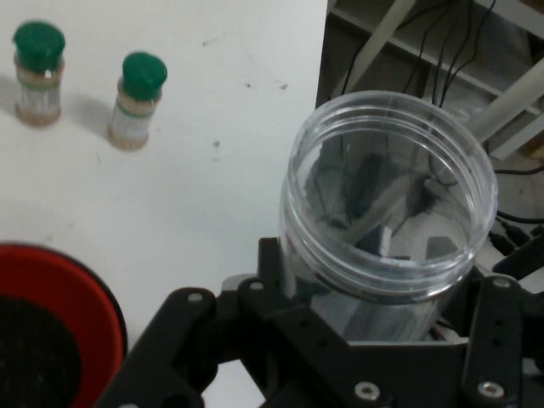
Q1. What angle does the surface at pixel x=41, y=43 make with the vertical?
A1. ~86°

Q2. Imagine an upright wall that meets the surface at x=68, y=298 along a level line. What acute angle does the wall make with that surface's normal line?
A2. ~65°

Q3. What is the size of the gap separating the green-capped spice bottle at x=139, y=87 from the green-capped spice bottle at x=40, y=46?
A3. ~0.042 meters

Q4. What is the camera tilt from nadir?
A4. ~36°

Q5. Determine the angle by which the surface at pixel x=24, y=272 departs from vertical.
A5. ~24°

